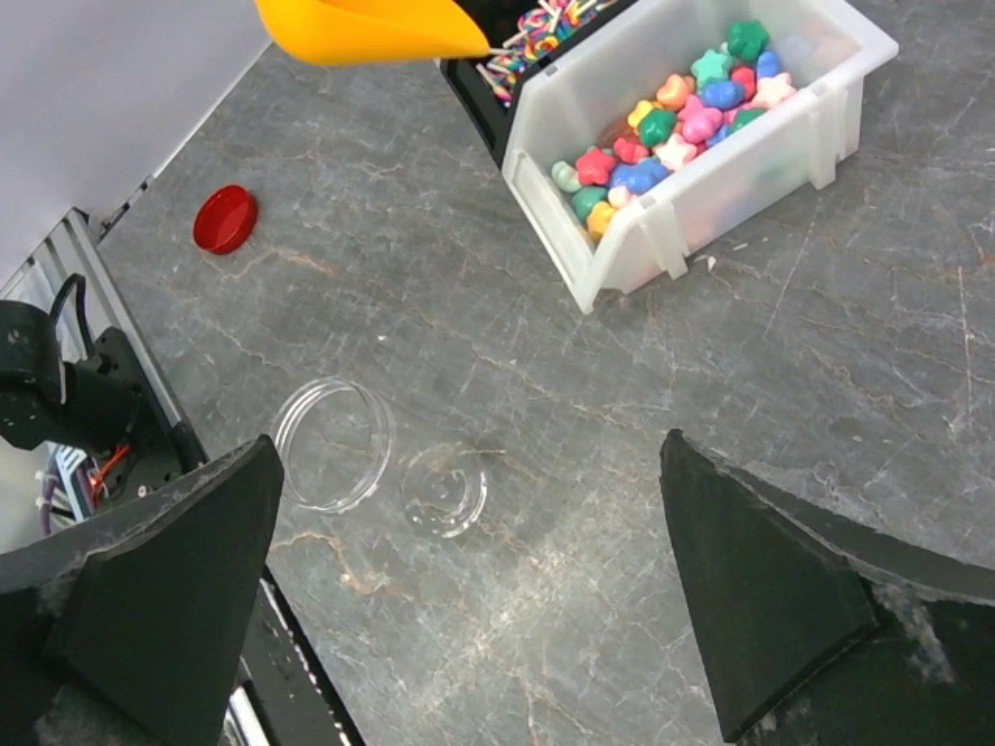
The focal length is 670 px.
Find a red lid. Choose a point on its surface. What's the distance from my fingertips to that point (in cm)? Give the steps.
Where the fingertips would meet: pixel (468, 451), depth ~ 15.0 cm
Red lid: pixel (229, 210), depth ~ 59.0 cm
Ahead = object depth - fingertip depth = 59.0 - 15.0 = 44.0 cm
Right of the fingertips ~ -21.5 cm
Down from the fingertips ~ -16.2 cm
Distance = sqrt(ahead**2 + right**2 + down**2) = sqrt(44.0**2 + (-21.5)**2 + (-16.2)**2) = 51.6 cm
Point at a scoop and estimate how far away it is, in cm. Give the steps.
Location: (366, 42)
Opposite edges: (269, 32), (481, 32)
Span in the image = 481 - 269 = 212 px
Actual span ~ 10.3 cm
Distance = focal length * actual span / span in the image = 670 * 10.3 / 212 = 32.6 cm
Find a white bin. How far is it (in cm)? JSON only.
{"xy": [782, 154], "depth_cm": 32.9}
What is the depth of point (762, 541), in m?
0.097
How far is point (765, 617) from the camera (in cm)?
9.6
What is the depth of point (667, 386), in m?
0.366
